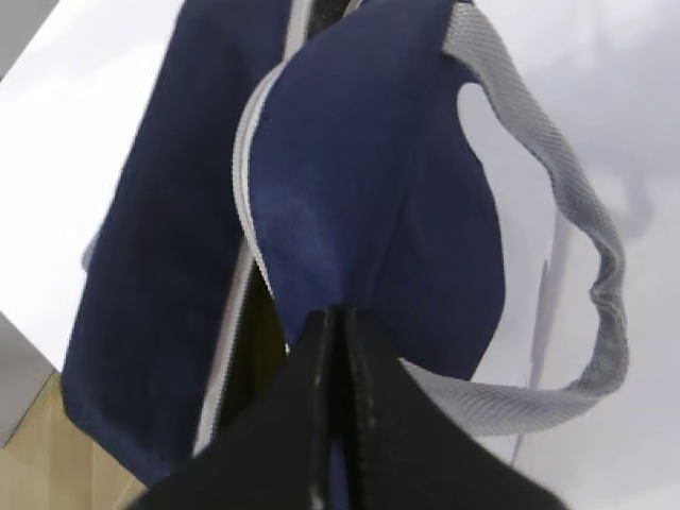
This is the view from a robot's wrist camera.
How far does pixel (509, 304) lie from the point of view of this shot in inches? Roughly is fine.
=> 14 inches
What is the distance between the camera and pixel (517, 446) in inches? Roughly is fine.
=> 13 inches
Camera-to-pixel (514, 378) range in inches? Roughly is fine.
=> 13 inches
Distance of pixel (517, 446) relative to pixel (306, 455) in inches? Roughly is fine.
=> 12 inches
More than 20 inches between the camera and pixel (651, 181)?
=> No
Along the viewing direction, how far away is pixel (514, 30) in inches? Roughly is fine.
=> 16 inches
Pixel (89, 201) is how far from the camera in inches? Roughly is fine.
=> 20 inches
